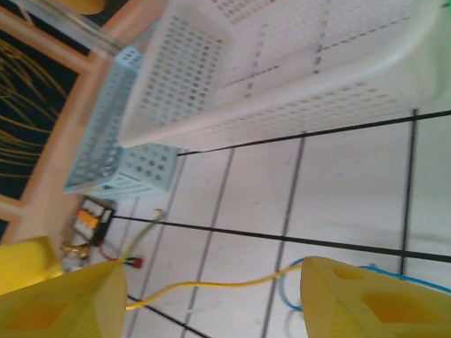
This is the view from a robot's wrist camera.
- end effector aim correction toward the white basket at (297, 33) (millimetres; positive means right and down): (+106, -11)
- the blue basket at (147, 171) left or right of hand: left
- gripper approach distance the blue basket at (147, 171) (millimetres): 336
- the white basket at (297, 33) depth along approach from fingertips (millimetres): 355
